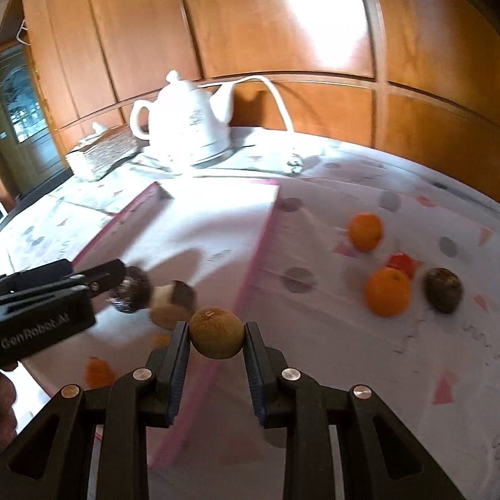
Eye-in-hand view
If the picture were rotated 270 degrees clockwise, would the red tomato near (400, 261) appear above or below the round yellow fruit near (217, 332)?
above
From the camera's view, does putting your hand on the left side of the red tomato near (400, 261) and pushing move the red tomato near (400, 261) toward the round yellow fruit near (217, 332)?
no
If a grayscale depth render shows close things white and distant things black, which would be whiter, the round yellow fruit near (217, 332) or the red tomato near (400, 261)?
the round yellow fruit
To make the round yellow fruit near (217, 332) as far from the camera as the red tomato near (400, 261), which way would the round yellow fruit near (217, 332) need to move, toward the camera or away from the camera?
away from the camera
